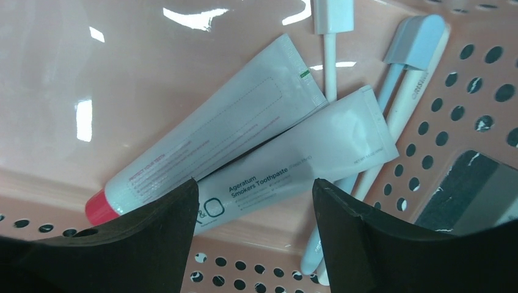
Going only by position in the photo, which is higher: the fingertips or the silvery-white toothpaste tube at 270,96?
The silvery-white toothpaste tube at 270,96
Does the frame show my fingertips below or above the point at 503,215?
Above
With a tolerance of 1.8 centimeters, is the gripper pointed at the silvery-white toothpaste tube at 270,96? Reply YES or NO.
NO
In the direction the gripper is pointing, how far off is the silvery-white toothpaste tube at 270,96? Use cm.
Approximately 4.2 centimeters
